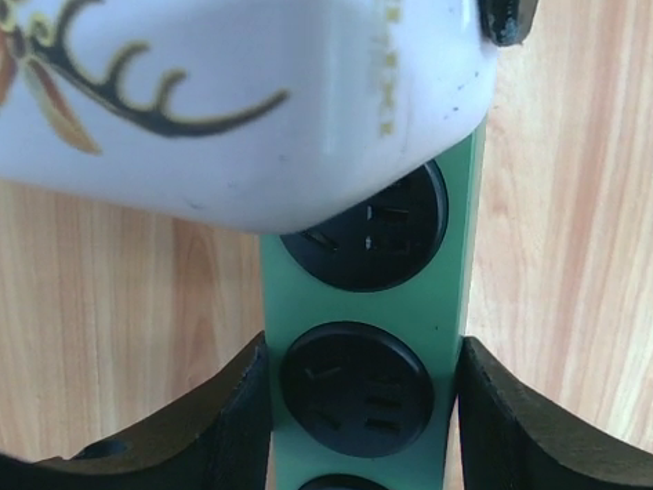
[request] Which lies at the greater depth: the spot at pixel (504, 363) or the spot at pixel (285, 141)? Answer in a sentence.
[reply] The spot at pixel (504, 363) sits farther back.
[request] Find the distance between the spot at pixel (493, 0) and the camera. Answer in a sentence.
[reply] Its depth is about 6.2 cm.
[request] Looking at this photo, what's the depth of the spot at pixel (635, 290)? Tell me briefly.
[reply] Looks like 20.2 cm.
[request] Depth of the spot at pixel (594, 296) from the viewer? Tell me briefly.
[reply] Approximately 20.1 cm.
[request] How far away does the spot at pixel (151, 262) sit from the point where this was shot? Tell me briefly.
[reply] Estimated at 18.4 cm.
